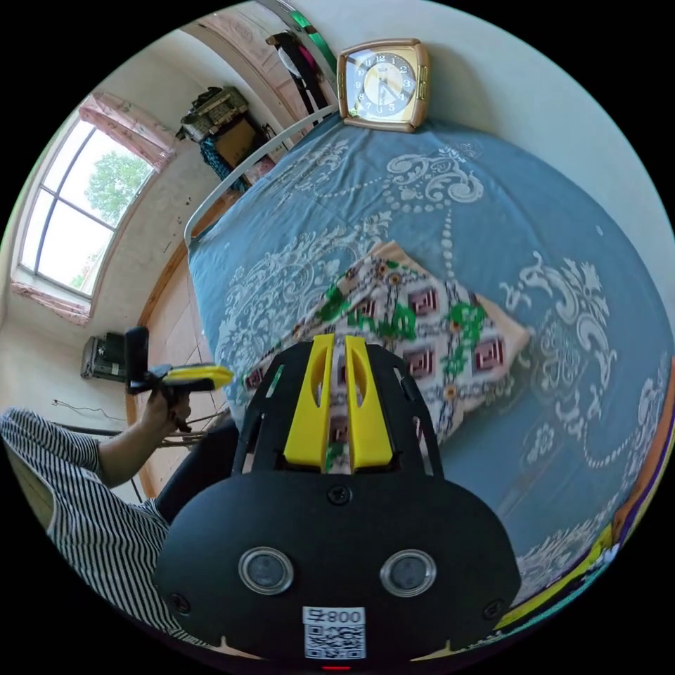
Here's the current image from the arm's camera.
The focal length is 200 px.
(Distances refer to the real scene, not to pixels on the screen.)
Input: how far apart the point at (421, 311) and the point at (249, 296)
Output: Looks like 42.8 centimetres.
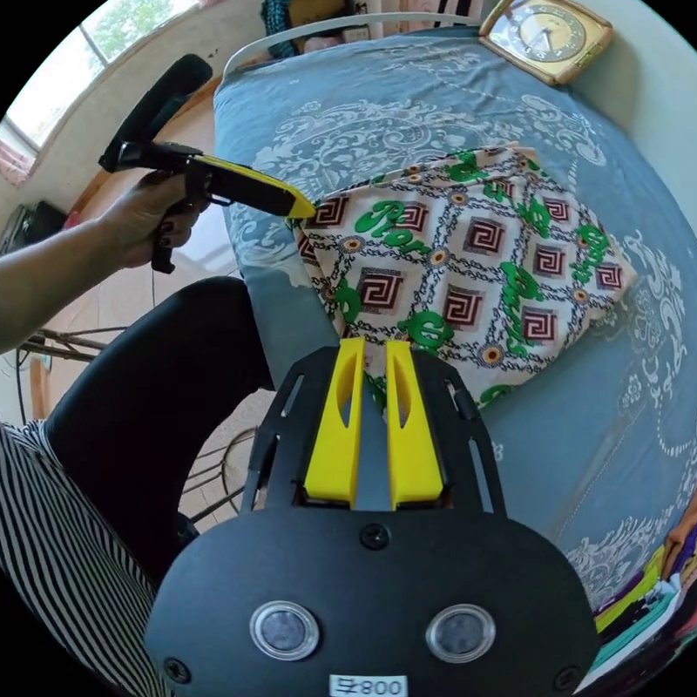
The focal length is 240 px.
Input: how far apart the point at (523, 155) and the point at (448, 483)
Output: Looks like 49.8 centimetres.
